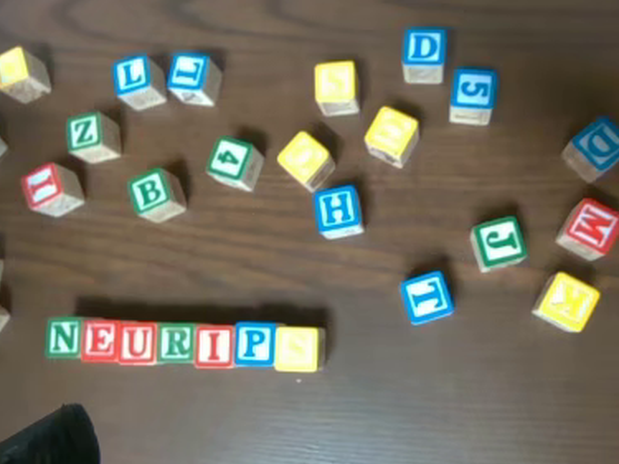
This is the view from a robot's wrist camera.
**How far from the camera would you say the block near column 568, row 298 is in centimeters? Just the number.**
35.3

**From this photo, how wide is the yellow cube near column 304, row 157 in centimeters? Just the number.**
3.8

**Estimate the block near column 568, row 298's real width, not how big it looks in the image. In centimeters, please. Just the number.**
3.3

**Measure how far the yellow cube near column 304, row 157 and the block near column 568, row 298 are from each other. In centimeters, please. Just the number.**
20.9

